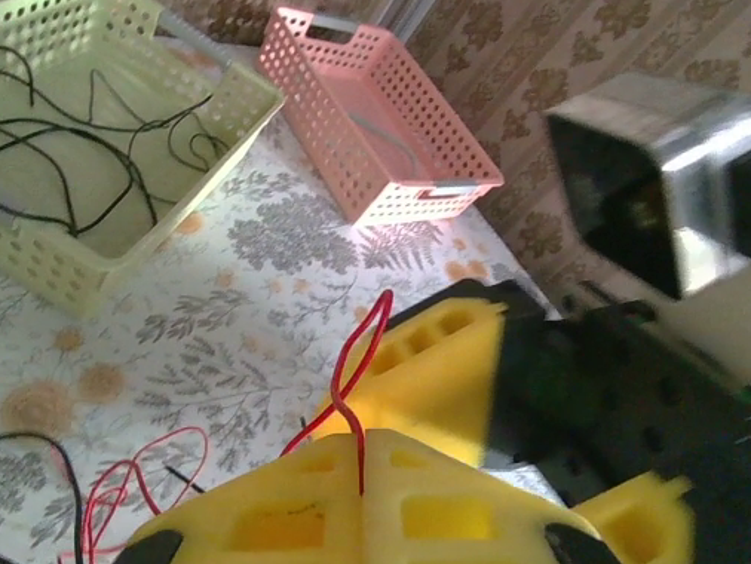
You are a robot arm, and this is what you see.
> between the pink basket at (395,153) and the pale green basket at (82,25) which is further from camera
Farther: the pink basket
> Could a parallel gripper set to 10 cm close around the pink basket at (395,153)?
no
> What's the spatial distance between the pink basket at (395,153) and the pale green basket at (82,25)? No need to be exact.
Around 39 cm.
